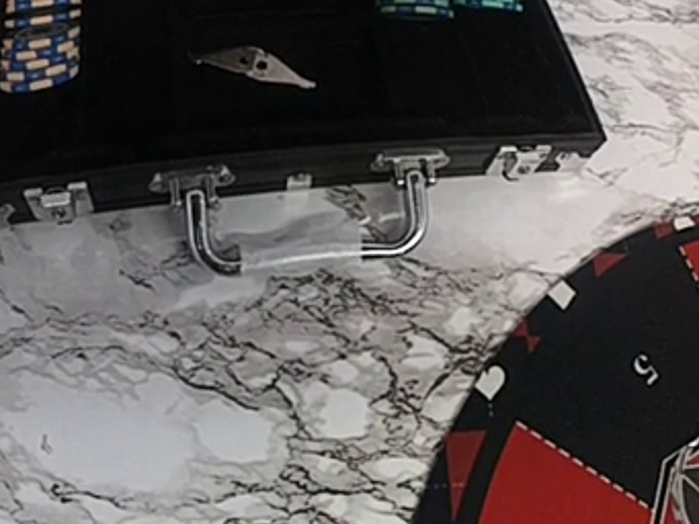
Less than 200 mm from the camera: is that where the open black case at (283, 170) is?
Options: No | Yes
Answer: No
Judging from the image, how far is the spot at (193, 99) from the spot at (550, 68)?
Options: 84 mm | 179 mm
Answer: 179 mm
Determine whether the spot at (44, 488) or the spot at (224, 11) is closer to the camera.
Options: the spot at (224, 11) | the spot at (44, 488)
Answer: the spot at (44, 488)
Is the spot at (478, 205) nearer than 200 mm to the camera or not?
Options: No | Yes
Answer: No
